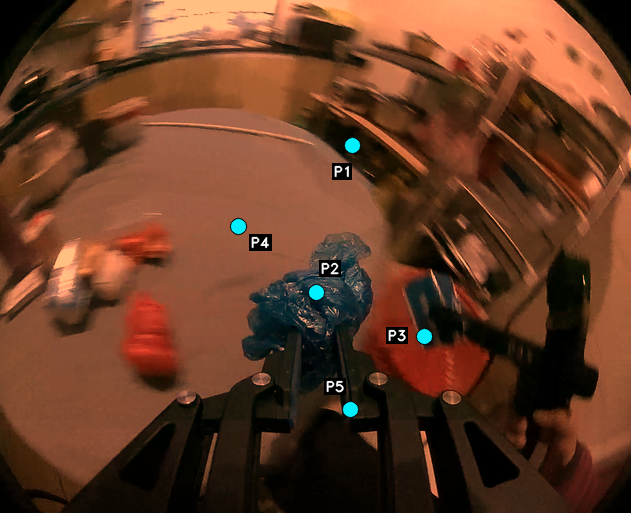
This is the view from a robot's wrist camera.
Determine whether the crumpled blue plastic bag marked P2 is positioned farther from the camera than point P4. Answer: no
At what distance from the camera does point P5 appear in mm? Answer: 68 millimeters
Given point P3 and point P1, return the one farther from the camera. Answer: point P1
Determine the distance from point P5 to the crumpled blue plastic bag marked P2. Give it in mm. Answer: 66 millimeters
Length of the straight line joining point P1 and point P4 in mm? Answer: 939 millimeters
